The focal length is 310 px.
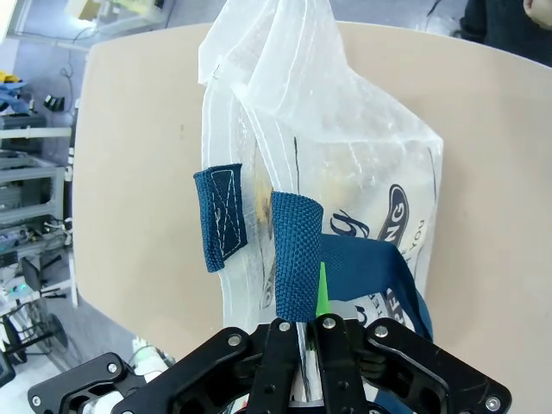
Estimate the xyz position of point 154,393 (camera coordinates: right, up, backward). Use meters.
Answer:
(-0.036, -0.052, -0.076)

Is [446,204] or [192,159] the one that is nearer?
[446,204]

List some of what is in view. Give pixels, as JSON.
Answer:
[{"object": "shopping bag", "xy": [345, 172]}]

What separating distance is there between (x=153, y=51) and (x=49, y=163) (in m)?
2.265

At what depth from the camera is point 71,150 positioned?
2.004m

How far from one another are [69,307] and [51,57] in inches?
91.33

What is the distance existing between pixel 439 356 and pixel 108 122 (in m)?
0.619

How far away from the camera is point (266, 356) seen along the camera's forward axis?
9.3 centimetres

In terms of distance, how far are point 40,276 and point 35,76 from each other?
191.5 centimetres

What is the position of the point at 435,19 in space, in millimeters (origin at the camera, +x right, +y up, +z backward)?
(640, 787, -966)

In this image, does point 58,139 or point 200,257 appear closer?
point 200,257

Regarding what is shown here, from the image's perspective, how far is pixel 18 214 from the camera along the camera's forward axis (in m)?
1.748

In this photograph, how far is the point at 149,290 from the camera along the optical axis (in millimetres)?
538

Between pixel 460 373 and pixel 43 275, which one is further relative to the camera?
pixel 43 275

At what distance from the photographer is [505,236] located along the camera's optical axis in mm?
305

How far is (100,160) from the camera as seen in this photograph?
542mm

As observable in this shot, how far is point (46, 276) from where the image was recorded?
7.815 feet

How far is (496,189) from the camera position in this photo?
0.995 ft
